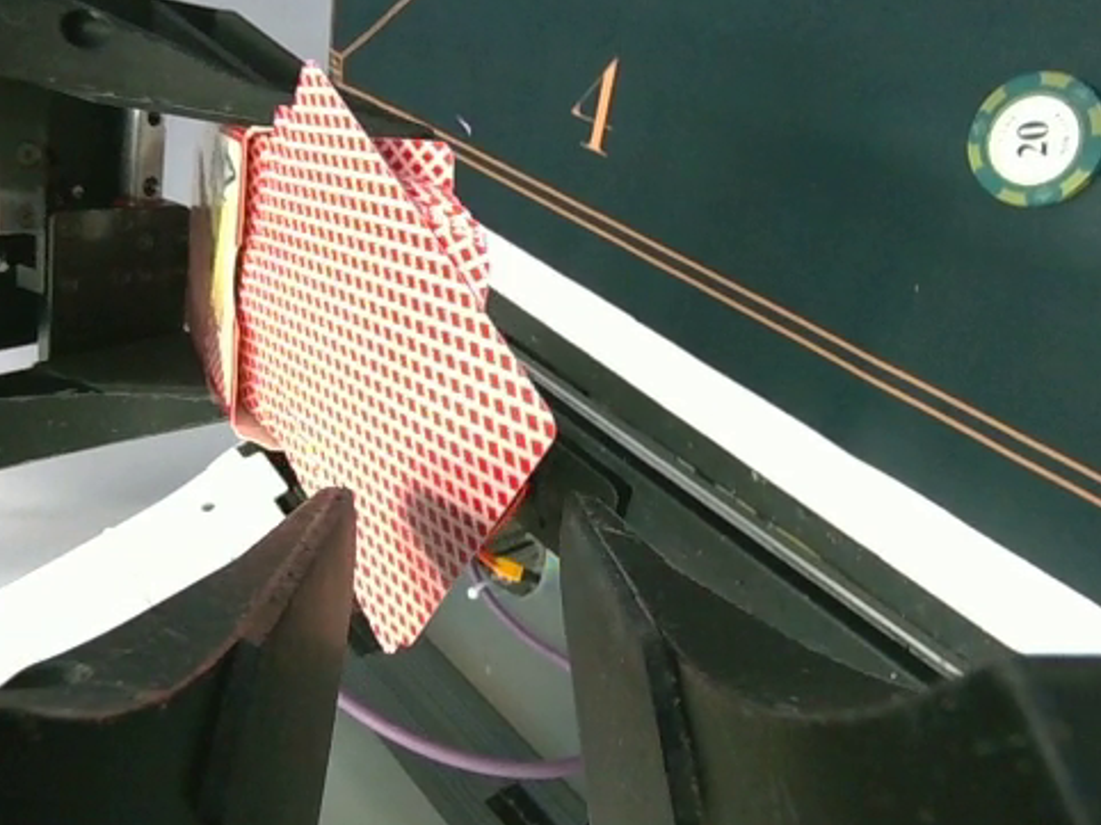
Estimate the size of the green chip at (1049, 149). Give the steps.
Physical size ~ 4.1 cm
Edges: (992, 92), (1086, 186)
Size in the image = sqrt((1086 - 992)**2 + (186 - 92)**2) = 133 px
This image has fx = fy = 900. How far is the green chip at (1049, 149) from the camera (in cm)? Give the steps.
Distance = focal length * physical size / size in the image = 900 * 4.1 / 133 = 27.7 cm
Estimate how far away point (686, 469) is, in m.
0.447
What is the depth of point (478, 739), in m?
0.595
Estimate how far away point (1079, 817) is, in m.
0.030
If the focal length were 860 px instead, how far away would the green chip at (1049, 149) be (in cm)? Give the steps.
Distance = focal length * physical size / size in the image = 860 * 4.1 / 133 = 26.5 cm
